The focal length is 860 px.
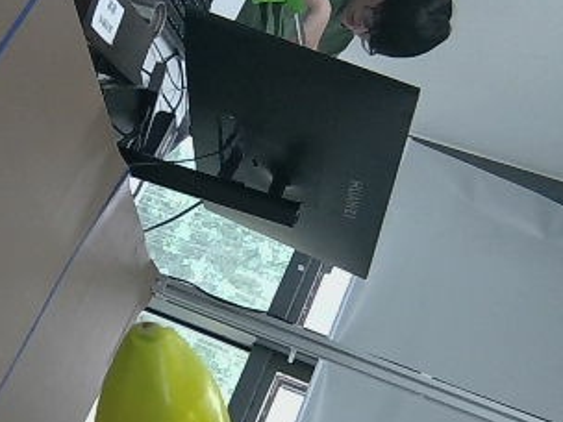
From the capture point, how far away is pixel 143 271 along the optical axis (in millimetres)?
1412

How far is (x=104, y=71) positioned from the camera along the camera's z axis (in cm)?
115.5

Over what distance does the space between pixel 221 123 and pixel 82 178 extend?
0.30 metres

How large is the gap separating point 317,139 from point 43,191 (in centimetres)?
41.6

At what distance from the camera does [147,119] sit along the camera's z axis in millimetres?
1358

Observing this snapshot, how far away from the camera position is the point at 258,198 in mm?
1282

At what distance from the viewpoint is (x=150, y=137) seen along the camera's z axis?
4.678 ft

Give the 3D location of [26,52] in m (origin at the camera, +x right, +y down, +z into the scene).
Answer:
(-0.247, -0.155, 0.816)

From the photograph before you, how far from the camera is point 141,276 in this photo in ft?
4.63

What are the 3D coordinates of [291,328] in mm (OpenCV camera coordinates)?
(17, 202, 1488)

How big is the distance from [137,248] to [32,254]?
1.236ft

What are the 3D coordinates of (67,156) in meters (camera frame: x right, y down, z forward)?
(-0.249, -0.064, 0.982)

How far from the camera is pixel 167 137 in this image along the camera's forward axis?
1537 millimetres

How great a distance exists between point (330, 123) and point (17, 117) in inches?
18.30

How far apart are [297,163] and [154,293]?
15.60 inches

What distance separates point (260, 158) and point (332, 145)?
0.478ft

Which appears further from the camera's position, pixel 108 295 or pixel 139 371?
pixel 108 295

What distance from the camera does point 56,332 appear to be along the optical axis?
113.1 centimetres

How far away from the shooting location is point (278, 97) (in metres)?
1.18
